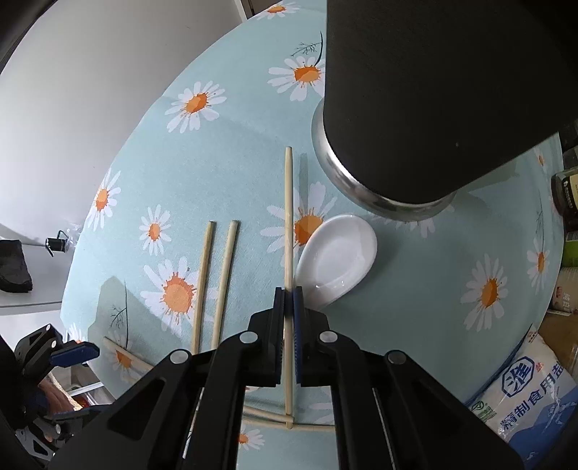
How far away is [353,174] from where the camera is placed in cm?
12.5

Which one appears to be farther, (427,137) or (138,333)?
(138,333)

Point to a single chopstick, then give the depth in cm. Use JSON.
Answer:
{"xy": [288, 217], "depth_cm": 13.8}

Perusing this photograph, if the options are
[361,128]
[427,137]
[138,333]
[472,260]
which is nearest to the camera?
[427,137]

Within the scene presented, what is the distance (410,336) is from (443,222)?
8.2 cm

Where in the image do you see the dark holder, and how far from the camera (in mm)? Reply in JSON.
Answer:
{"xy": [434, 90], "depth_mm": 40}

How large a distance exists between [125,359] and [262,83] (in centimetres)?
28.2

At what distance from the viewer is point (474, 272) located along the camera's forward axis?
0.120 metres

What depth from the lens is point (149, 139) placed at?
16.2 cm

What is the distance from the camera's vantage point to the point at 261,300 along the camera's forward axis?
5.42 inches

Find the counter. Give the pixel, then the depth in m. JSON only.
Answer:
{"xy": [224, 137], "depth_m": 0.151}

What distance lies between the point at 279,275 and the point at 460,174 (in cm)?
11.5

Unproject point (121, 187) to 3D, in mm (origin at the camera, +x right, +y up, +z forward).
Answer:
(-154, 49, 161)

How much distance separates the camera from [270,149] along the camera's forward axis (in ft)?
0.477

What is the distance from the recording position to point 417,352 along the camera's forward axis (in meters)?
0.122

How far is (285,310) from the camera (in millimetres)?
124

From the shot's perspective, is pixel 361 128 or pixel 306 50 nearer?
pixel 361 128

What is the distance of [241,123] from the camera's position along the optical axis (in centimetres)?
15.0

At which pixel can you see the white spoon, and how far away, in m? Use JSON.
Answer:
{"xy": [336, 253], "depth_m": 0.119}

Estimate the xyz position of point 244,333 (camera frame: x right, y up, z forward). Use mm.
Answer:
(-16, -36, 80)

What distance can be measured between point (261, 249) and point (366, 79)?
0.111 metres
